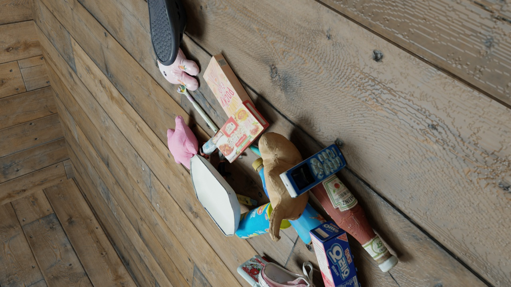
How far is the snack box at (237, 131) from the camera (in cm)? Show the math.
Edge pixels: (258, 111), (220, 151)
True size across the line of sight ~ 12.7 cm
Apparent size = sqrt((258 - 220)**2 + (151 - 111)**2) = 55 px
Focal length ~ 370 px
Depth = focal length * true size / apparent size = 370 * 12.7 / 55 = 85.4 cm
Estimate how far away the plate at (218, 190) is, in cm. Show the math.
Edge pixels: (190, 160), (238, 226)
True size across the line of sight ~ 22.2 cm
Apparent size = sqrt((238 - 190)**2 + (226 - 160)**2) = 82 px
Depth = focal length * true size / apparent size = 370 * 22.2 / 82 = 100.2 cm
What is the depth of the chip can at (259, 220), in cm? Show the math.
Edge pixels: (235, 233), (288, 220)
True size across the line of sight ~ 13.8 cm
Apparent size = sqrt((288 - 235)**2 + (233 - 220)**2) = 55 px
Depth = focal length * true size / apparent size = 370 * 13.8 / 55 = 92.8 cm
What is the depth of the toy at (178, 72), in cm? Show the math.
Edge pixels: (158, 60), (192, 90)
True size across the line of sight ~ 12.4 cm
Apparent size = sqrt((192 - 158)**2 + (90 - 60)**2) = 45 px
Depth = focal length * true size / apparent size = 370 * 12.4 / 45 = 102.0 cm
